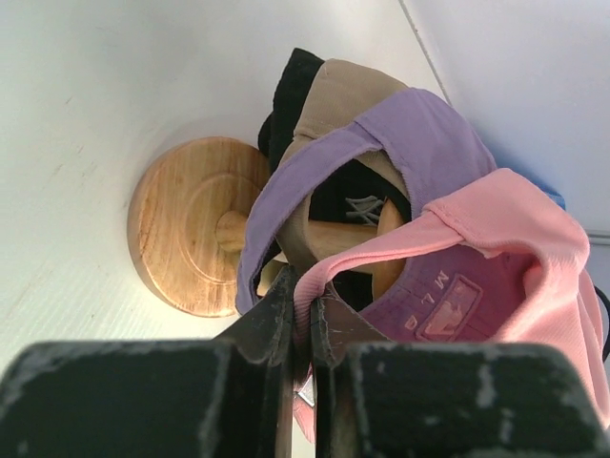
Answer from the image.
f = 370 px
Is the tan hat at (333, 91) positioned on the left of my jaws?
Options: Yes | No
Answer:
No
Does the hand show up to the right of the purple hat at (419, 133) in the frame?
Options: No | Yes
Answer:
No
